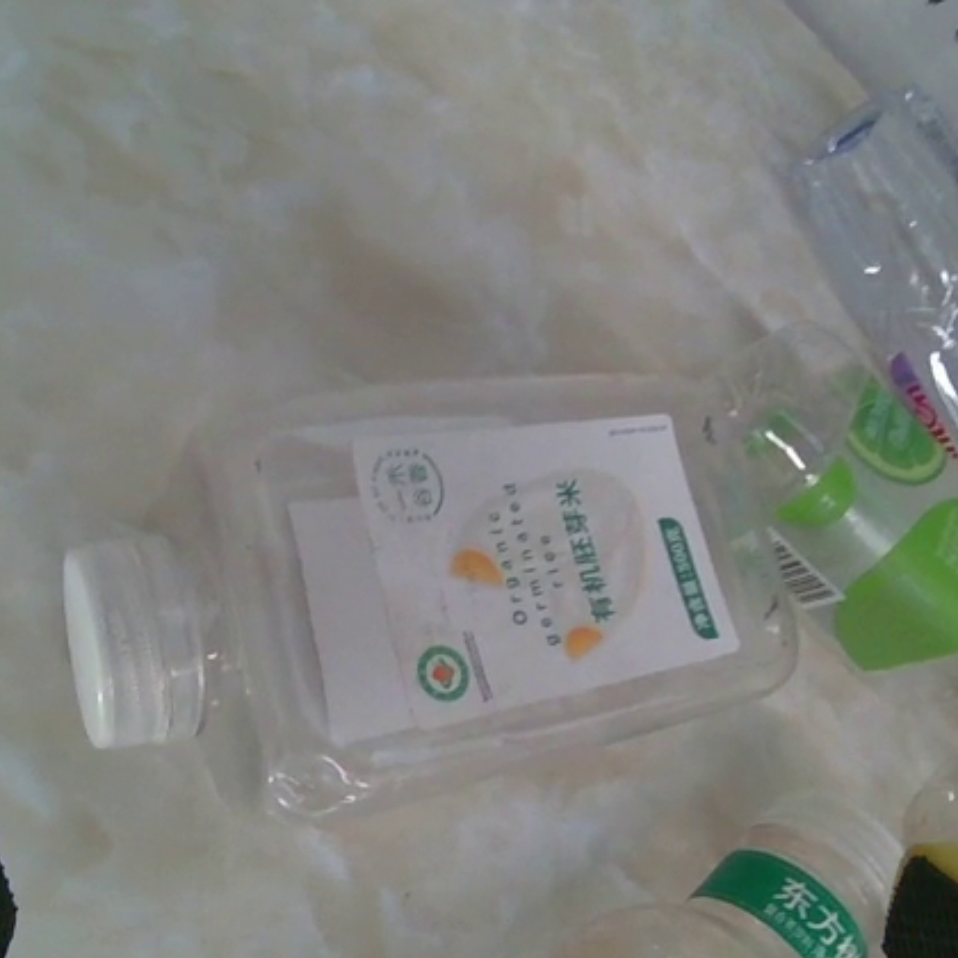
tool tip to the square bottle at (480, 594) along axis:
9.3 centimeters
